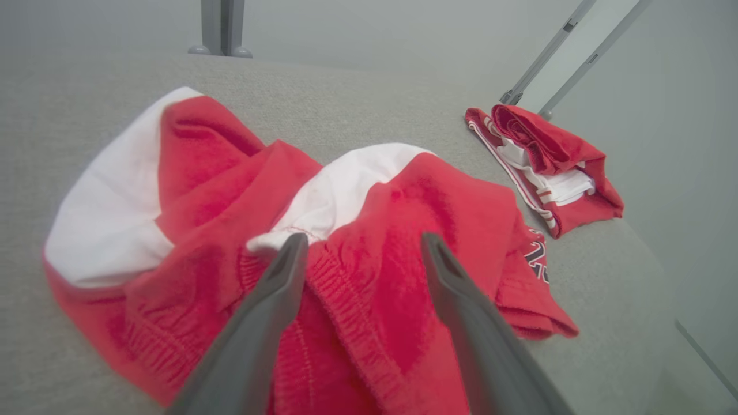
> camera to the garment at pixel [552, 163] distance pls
30.0 centimeters.
